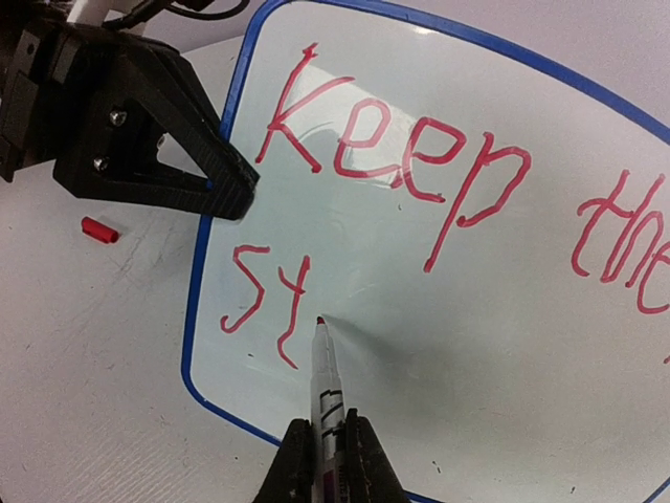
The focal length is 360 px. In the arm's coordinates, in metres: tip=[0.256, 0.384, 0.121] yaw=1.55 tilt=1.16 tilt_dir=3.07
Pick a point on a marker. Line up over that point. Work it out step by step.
Marker: at (331, 489)
Going straight down, the gripper lands at: (334, 434)
Offset right in the image: about -0.004 m
Offset up in the image: about -0.017 m
Image right, in the arm's axes = (cos(yaw), sin(yaw)) = (cos(1.55), sin(1.55)) = (0.021, 1.000)
Image up, in the arm's axes = (-sin(yaw), cos(yaw)) = (-1.000, 0.021)
Move = offset right * image right + offset up * image up = -0.004 * (0.021, 1.000) + (-0.017) * (-1.000, 0.021) = (0.017, -0.004) m
Target = tip + move = (0.256, 0.384) + (0.017, -0.004) = (0.273, 0.380) m
Length of the move = sqrt(0.017^2 + (-0.004)^2) = 0.017 m
Lined up before moving (within 0.02 m)? 0.017 < 0.02, so yes
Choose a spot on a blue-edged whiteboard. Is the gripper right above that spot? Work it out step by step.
Blue-edged whiteboard: at (462, 203)
Going straight down, the gripper lands at: (334, 434)
Offset right in the image: about 0.041 m
Offset up in the image: about 0.065 m
Image right, in the arm's axes = (cos(yaw), sin(yaw)) = (cos(1.55), sin(1.55)) = (0.021, 1.000)
Image up, in the arm's axes = (-sin(yaw), cos(yaw)) = (-1.000, 0.021)
Move = offset right * image right + offset up * image up = 0.041 * (0.021, 1.000) + 0.065 * (-1.000, 0.021) = (-0.064, 0.042) m
Target = tip + move = (0.256, 0.384) + (-0.064, 0.042) = (0.192, 0.426) m
Length of the move = sqrt((-0.064)^2 + 0.042^2) = 0.077 m
Lined up (within 0.02 m)? 0.077 >= 0.02, so no
